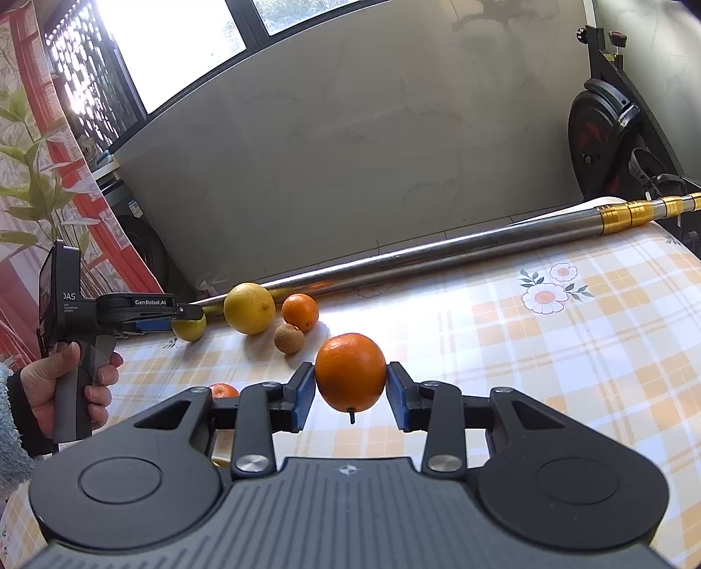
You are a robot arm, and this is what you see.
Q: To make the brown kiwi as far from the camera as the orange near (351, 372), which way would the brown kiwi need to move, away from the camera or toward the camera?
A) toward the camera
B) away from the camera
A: A) toward the camera
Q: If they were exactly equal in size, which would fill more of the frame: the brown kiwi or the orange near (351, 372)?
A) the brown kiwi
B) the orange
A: B) the orange
